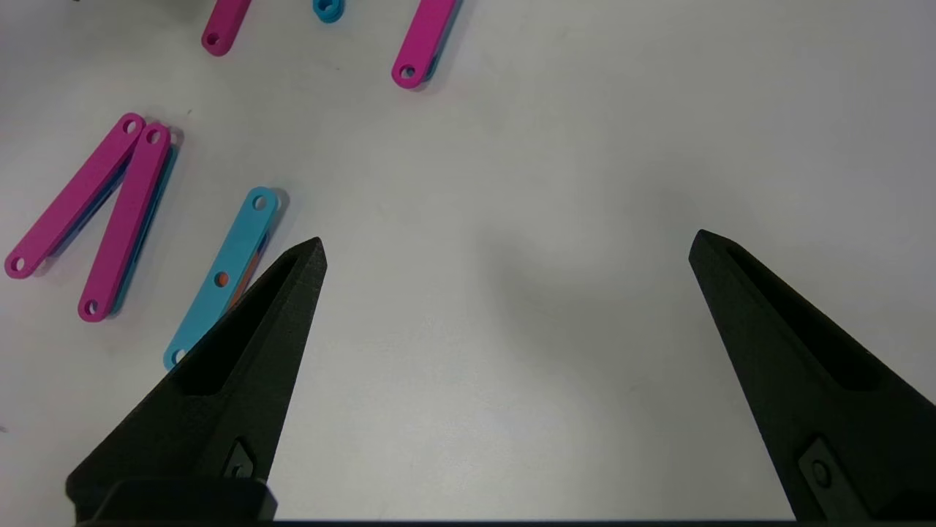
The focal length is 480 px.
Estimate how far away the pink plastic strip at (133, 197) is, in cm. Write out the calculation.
Actual size ≈ 12.9 cm
Endpoints: (90, 321), (160, 124)
Size in the image = √((160 - 90)² + (321 - 124)²) = 209 px
Depth = focal length × actual size / size in the image = 480 × 12.9 / 209 = 29.6 cm
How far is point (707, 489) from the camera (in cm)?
23.1
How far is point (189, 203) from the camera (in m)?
0.301
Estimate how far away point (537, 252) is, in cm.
26.3
